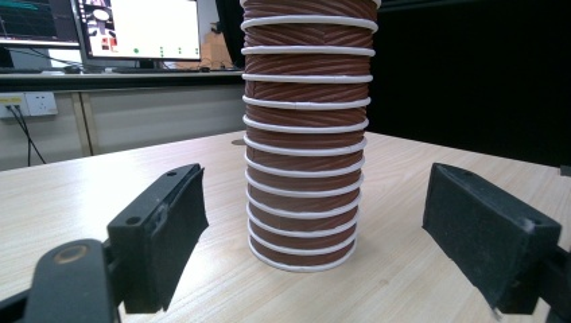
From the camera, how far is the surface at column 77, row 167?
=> 400 millimetres from the camera.
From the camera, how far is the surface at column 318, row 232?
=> 193 millimetres from the camera.
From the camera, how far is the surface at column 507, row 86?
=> 580 millimetres from the camera.
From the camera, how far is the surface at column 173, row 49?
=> 1710 millimetres from the camera.
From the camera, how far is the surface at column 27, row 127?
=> 1142 millimetres from the camera.
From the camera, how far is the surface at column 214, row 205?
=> 299 millimetres from the camera.
